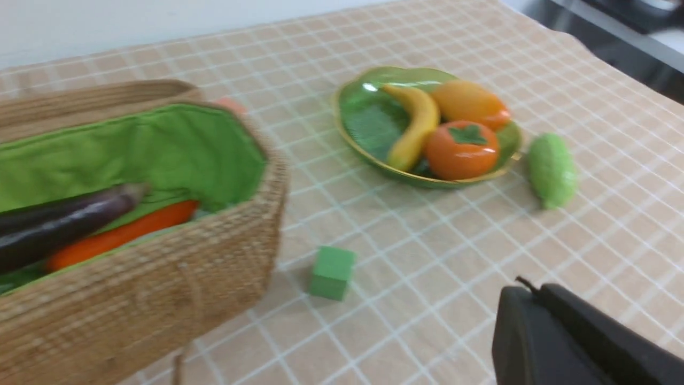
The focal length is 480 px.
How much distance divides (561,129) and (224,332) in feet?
1.99

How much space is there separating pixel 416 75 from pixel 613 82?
1.510 feet

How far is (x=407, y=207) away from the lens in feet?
1.91

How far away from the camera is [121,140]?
1.345ft

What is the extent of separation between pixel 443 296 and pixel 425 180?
0.13m

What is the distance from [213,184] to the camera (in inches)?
17.55

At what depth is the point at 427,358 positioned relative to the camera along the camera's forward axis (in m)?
0.44

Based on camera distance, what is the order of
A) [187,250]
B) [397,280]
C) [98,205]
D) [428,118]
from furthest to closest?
[428,118], [397,280], [98,205], [187,250]

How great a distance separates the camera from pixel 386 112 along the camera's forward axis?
2.270 ft

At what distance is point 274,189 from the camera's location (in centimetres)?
37.2

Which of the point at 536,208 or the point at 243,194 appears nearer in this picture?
the point at 243,194

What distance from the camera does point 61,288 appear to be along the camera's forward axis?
0.29m

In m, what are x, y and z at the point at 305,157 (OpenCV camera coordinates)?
(-0.051, -0.053, 0.618)

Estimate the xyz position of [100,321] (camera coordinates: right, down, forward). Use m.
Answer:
(-0.156, 0.078, 0.308)

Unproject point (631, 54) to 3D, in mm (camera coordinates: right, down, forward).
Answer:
(684, -344, 1159)

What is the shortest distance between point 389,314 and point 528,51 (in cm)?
71.8

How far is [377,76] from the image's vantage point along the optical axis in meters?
0.69

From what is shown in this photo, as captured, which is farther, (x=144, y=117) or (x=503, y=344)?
(x=144, y=117)

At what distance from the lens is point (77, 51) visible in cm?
67.8

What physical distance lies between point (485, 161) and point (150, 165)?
0.36 metres

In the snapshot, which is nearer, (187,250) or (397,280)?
(187,250)

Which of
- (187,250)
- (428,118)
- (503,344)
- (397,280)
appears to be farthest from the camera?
(428,118)

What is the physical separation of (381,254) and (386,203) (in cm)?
8.2
